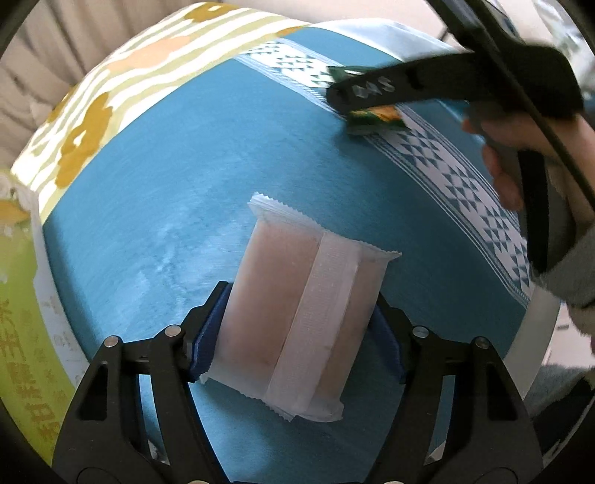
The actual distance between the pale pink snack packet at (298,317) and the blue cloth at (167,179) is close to 13.2 cm.
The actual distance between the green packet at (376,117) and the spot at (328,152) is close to 5.3 cm.
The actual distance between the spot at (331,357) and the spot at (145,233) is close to 14.0 cm.
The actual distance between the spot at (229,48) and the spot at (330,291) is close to 71.7 cm.
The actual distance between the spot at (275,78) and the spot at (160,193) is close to 14.5 cm.
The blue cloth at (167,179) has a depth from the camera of 14.6 cm.
